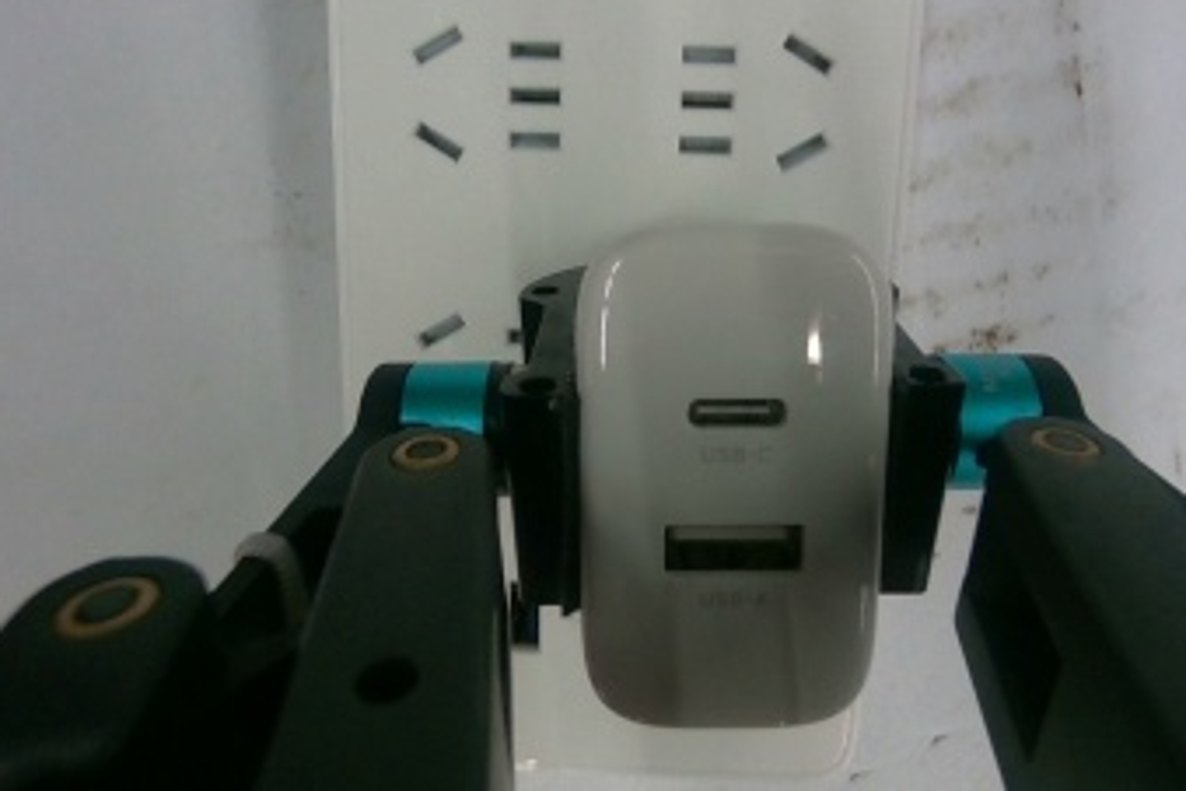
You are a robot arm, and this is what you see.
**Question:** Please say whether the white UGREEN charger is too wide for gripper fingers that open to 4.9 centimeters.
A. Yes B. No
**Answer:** B.

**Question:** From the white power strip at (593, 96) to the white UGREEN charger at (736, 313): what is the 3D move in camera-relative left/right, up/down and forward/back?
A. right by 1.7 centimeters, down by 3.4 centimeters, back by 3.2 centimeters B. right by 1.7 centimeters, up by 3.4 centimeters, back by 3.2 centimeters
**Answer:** A.

